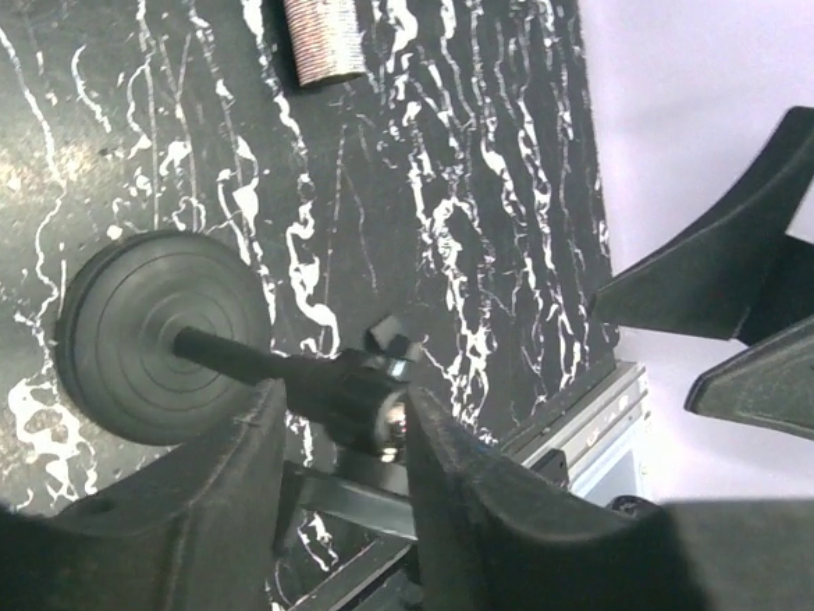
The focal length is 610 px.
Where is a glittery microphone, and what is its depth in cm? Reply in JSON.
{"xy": [319, 63], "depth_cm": 34.5}
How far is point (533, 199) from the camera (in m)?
0.545
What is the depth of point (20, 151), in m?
0.271
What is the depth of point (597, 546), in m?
0.042
